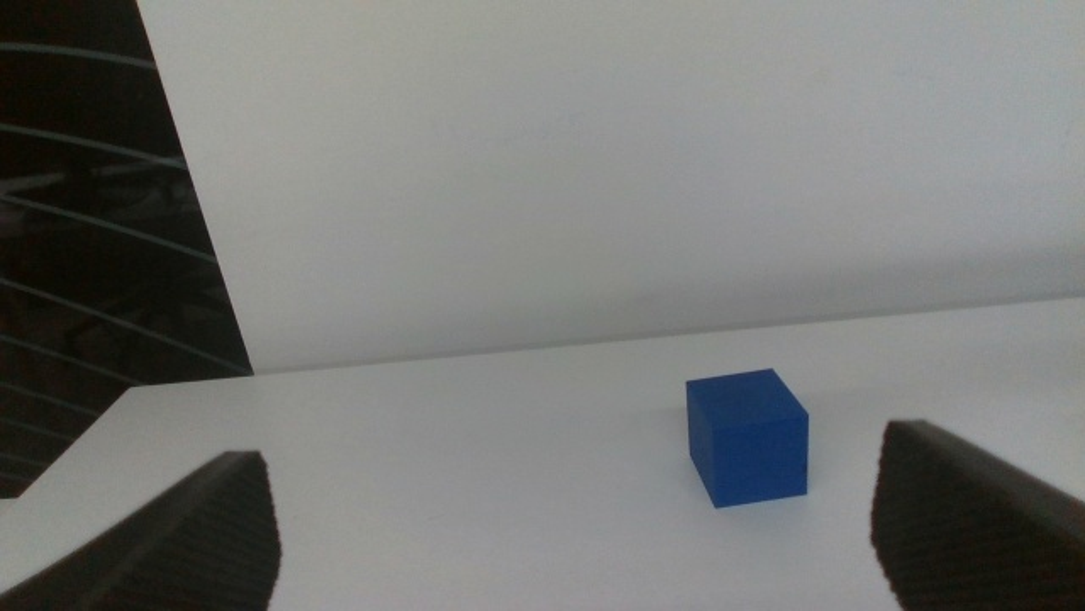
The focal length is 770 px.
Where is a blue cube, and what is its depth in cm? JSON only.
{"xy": [748, 416], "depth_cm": 39.4}
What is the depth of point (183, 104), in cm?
55.1
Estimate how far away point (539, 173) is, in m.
0.574
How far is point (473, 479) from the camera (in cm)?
44.9
